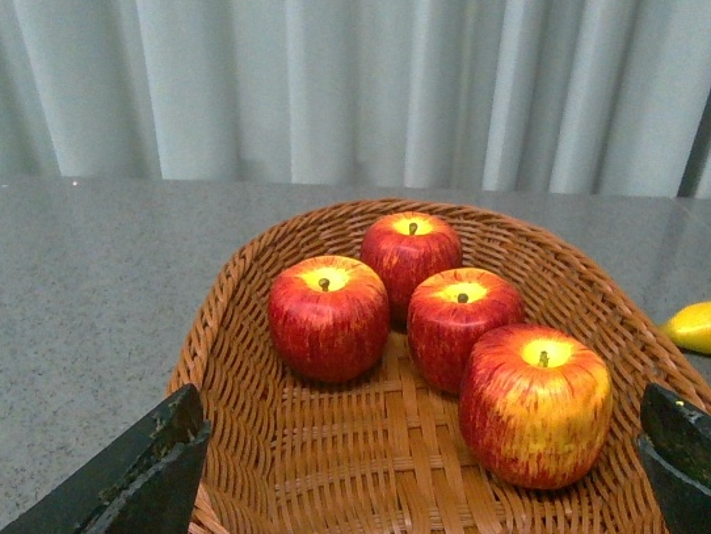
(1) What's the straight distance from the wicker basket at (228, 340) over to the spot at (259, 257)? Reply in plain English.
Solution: 8.6 cm
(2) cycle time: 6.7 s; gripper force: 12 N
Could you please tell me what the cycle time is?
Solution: The cycle time is 6.7 s.
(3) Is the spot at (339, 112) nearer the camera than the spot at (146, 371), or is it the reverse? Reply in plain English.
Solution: The closer one is the spot at (146, 371).
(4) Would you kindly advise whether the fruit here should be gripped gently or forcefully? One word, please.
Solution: Gently
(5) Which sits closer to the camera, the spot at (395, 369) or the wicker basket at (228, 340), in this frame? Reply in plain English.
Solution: Looks like the wicker basket at (228, 340).
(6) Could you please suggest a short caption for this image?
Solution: Apples in a woven basket
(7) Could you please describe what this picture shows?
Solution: A woven brown basket holding four red and yellow apples sits on a speckled grey surface in front of a pale curtain, with dark gripper fingers at the lower edges and a yellow object at the right.
